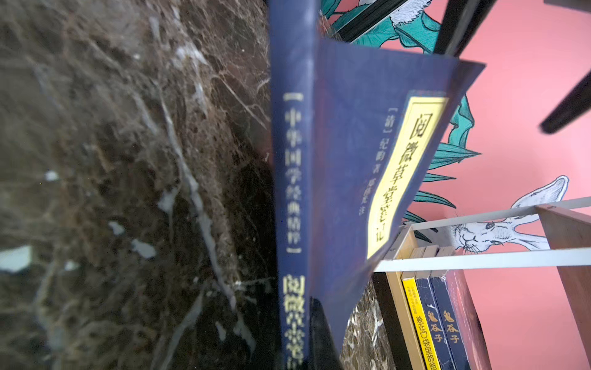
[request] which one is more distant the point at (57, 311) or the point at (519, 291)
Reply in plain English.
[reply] The more distant is the point at (519, 291).
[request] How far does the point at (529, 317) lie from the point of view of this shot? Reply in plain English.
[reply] About 42.4 cm from the camera.
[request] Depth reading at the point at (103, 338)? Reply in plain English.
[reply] Somewhere near 6.7 cm.
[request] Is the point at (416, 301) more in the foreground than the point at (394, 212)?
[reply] no
